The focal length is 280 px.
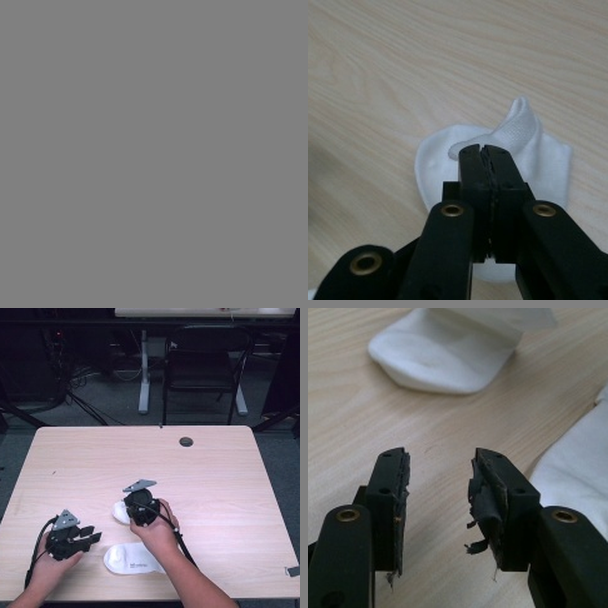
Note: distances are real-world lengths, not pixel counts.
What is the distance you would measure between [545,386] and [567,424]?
34 mm

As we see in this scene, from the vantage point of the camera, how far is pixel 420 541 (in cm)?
12.6

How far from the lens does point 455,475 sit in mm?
148

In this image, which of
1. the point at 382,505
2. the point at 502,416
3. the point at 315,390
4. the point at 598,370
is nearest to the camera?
the point at 382,505

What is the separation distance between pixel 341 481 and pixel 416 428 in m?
0.051

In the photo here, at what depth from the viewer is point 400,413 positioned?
0.160 m

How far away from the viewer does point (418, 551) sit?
123 mm

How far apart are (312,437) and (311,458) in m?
0.013

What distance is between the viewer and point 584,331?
257 mm

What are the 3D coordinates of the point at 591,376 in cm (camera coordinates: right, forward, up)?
(9.8, 22.4, 6.0)

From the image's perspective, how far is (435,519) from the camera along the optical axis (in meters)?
0.133

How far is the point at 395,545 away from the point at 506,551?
28mm

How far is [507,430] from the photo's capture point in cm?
17.5

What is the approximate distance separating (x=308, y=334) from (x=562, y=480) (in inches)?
7.09

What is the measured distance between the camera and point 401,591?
0.113 m

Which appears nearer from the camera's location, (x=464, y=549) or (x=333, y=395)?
(x=464, y=549)

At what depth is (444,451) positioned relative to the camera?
0.506 feet

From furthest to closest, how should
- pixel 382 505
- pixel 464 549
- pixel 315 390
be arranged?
1. pixel 315 390
2. pixel 464 549
3. pixel 382 505

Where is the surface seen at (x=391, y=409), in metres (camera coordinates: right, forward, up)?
(-0.039, 0.160, 0.028)

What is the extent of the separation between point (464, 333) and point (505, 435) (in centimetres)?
9.5

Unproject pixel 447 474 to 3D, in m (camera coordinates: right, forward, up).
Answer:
(-0.006, 0.147, -0.008)

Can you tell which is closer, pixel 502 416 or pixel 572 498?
pixel 572 498

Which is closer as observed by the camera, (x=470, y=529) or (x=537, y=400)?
(x=470, y=529)
